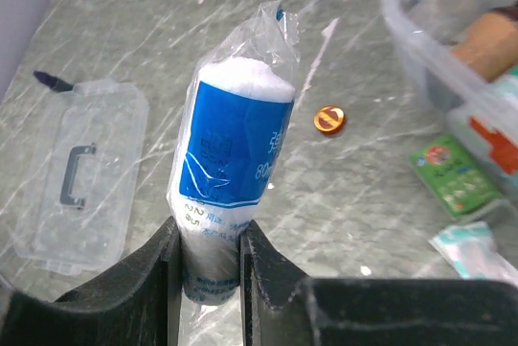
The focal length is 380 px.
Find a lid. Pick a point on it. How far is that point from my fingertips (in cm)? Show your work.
Where the fingertips would meet: at (221, 223), depth ≈ 14.9 cm
Lid: at (74, 214), depth ≈ 47.2 cm
Forward = object depth - fingertip depth = 47.2 - 14.9 = 32.3 cm
Right of the fingertips ≈ -19.2 cm
Down from the fingertips ≈ 2.6 cm
Total distance = sqrt(forward^2 + right^2 + down^2) = sqrt(32.3^2 + (-19.2)^2 + 2.6^2) = 37.7 cm
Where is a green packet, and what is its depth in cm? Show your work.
Pixel: (444, 166)
Edges: (428, 145), (482, 212)
Size in the image = sqrt((482 - 428)^2 + (212 - 145)^2) = 86 px
True size ≈ 5.9 cm
Distance = focal length * true size / size in the image = 380 * 5.9 / 86 = 26.1 cm
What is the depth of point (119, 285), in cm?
8.2
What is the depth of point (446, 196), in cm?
26.5
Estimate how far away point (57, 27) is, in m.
0.597
